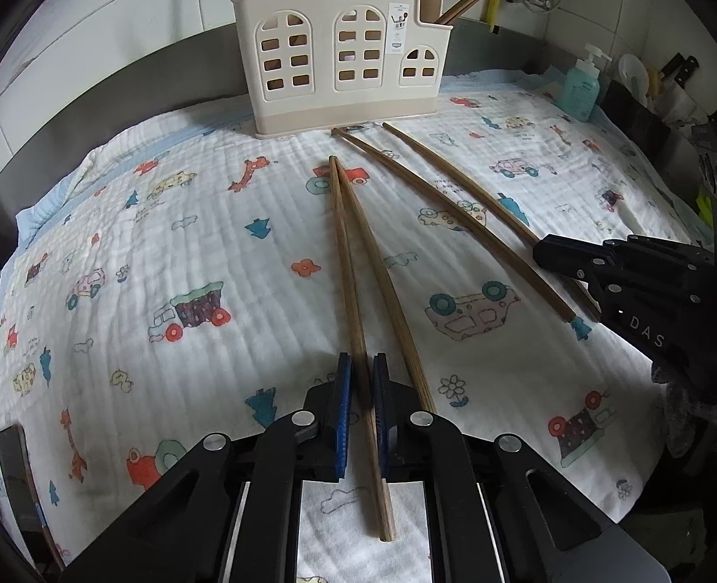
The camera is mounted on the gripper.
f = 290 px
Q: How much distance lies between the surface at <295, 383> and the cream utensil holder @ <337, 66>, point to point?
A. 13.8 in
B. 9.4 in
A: B. 9.4 in
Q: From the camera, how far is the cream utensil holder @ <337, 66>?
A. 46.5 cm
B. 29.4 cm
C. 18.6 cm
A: C. 18.6 cm
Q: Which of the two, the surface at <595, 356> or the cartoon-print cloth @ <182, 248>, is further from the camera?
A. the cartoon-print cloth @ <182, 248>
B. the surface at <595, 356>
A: A. the cartoon-print cloth @ <182, 248>
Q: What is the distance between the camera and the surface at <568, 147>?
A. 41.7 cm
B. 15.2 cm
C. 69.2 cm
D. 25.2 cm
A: D. 25.2 cm
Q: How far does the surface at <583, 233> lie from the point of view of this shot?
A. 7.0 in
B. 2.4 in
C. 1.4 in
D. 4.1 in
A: A. 7.0 in
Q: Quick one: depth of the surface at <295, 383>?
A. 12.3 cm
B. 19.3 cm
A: A. 12.3 cm
